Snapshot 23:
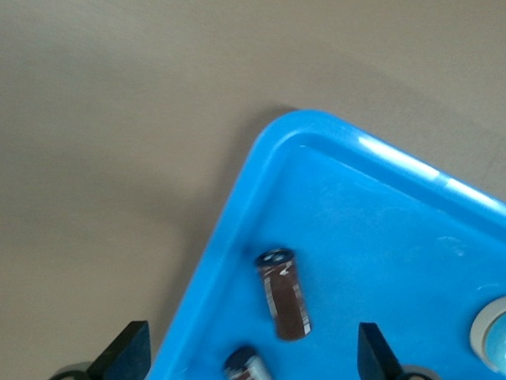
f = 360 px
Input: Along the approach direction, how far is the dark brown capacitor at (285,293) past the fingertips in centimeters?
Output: About 8.1 centimeters.
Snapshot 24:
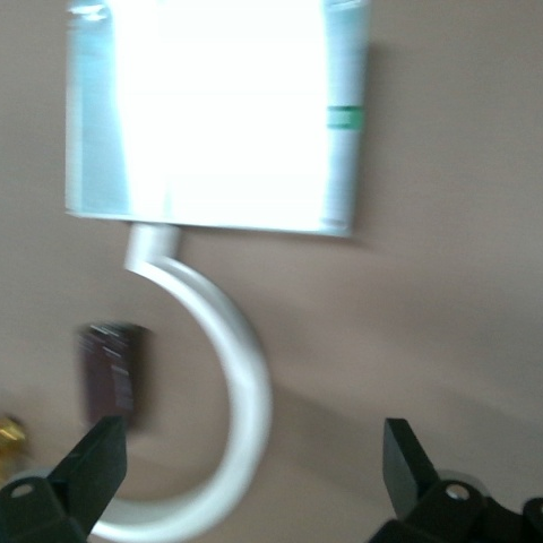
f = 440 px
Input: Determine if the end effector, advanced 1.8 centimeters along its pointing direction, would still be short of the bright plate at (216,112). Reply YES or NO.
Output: YES
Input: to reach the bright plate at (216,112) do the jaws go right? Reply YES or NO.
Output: NO
